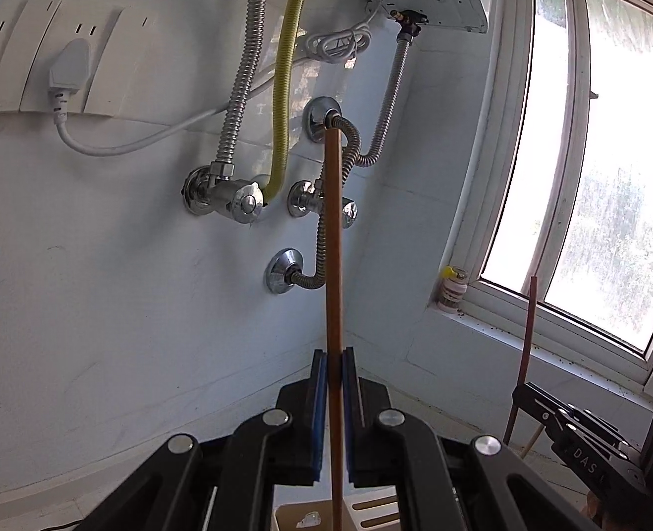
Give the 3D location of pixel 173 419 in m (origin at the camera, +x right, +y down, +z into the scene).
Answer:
(-0.201, 0.194, 0.321)

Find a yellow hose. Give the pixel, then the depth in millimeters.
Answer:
(284, 78), 233 millimeters

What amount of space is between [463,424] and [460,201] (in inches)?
16.12

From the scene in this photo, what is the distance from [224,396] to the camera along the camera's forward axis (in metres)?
0.392

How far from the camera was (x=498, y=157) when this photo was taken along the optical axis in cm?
48.1

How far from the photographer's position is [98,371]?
223 millimetres

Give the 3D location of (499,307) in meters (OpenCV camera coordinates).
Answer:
(0.324, 0.074, 0.502)

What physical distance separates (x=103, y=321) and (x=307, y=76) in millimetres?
333

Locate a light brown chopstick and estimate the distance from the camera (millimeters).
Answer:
[333, 262], 113 millimeters

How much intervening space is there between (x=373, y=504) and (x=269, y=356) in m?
0.304

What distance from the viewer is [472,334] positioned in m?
0.471

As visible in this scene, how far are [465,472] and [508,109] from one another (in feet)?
2.028

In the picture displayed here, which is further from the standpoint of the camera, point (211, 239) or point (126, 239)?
point (211, 239)

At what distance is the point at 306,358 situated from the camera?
54.8cm

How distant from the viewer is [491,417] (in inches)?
17.68

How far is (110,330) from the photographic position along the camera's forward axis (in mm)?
228

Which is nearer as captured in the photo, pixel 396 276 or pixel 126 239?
pixel 126 239

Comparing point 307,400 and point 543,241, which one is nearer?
point 307,400

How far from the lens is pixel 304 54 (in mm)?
270
